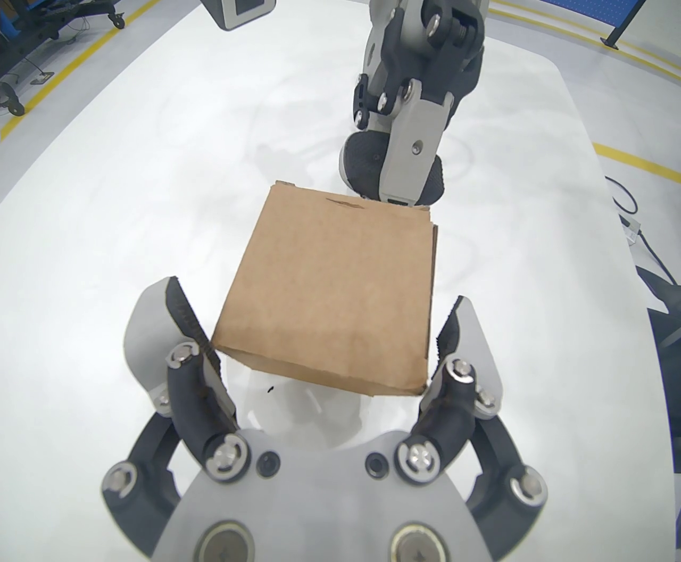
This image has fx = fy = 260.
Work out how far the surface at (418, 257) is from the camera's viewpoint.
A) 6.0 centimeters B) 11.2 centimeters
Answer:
B
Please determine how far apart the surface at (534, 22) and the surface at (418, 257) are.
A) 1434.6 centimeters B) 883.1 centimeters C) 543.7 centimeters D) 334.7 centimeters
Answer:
D
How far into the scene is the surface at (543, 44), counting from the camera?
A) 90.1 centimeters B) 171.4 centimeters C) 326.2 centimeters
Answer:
B
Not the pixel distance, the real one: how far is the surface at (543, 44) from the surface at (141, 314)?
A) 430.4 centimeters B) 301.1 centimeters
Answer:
B
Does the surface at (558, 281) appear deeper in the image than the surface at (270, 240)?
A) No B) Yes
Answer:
B
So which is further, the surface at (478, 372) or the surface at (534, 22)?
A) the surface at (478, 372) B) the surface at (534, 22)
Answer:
B
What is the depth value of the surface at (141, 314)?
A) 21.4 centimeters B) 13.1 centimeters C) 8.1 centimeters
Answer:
C
